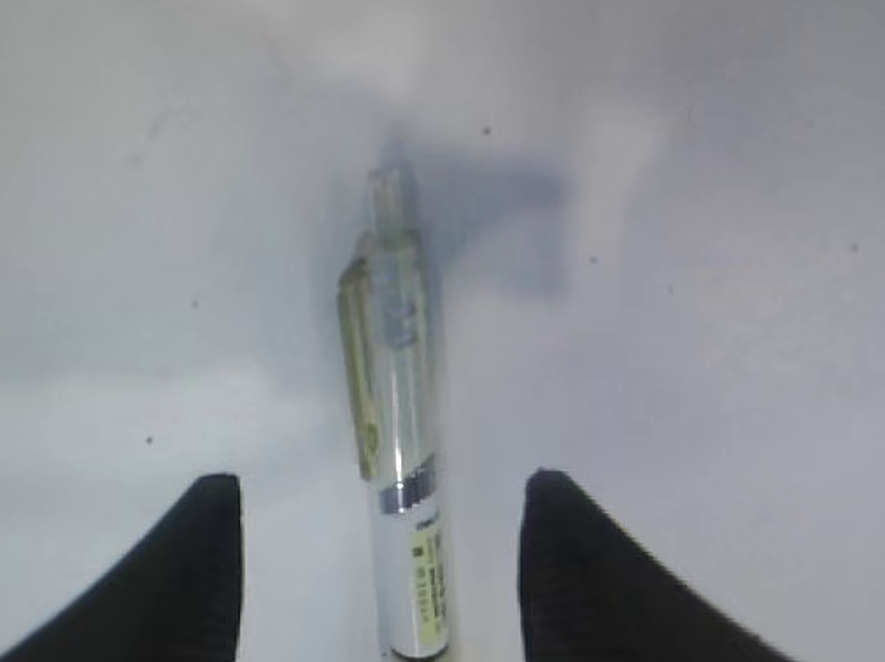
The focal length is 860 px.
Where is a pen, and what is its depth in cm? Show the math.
Location: (382, 288)
Opposite edges: (360, 467), (437, 460)
Apparent size = √((437 - 360)² + (467 - 460)²) = 77 px
Real size ≈ 1.4 cm
Distance = focal length · real size / apparent size = 860 · 1.4 / 77 = 15.6 cm
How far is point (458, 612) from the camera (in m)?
0.175
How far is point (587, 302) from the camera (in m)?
0.153
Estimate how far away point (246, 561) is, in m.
0.175
